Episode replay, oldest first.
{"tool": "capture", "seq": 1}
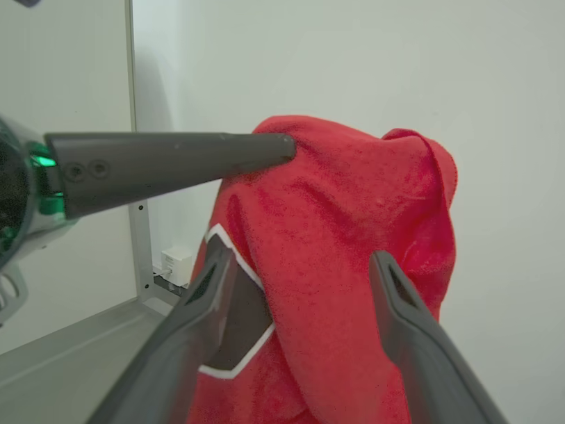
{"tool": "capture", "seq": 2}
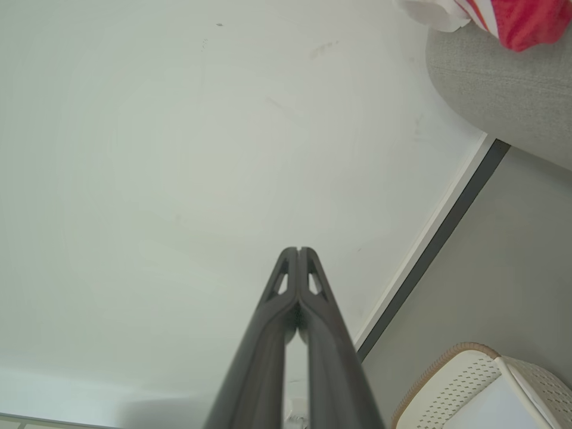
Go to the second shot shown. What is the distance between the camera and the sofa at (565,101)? About 7.5 inches
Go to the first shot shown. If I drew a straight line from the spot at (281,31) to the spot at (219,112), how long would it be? About 9.5 inches
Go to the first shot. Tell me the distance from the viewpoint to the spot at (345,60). About 24.9 inches
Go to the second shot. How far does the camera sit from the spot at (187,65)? About 19.7 inches
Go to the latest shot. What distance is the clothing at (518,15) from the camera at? About 7.0 inches
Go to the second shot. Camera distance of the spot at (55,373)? About 33.2 inches
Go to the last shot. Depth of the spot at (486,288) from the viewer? About 21.5 inches
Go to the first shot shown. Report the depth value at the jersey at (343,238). About 5.5 inches
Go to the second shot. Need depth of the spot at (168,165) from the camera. About 22.7 inches
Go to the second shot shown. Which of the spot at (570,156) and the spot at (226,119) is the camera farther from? The spot at (226,119)
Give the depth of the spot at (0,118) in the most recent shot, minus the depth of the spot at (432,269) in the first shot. 14.6 inches
